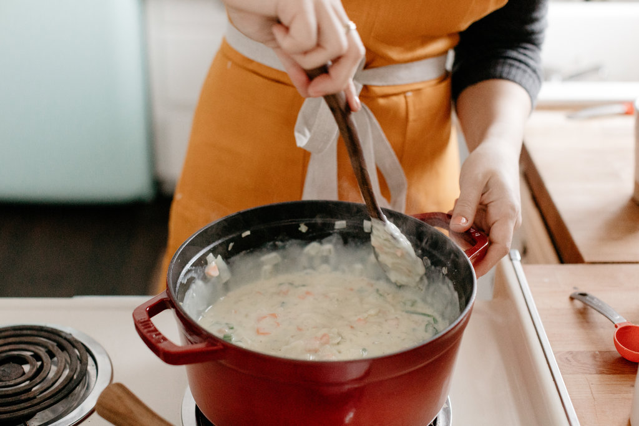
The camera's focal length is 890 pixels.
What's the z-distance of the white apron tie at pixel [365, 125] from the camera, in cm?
89.5

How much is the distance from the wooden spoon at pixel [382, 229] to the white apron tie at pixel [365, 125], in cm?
19.9

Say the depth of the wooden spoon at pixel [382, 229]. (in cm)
72.4

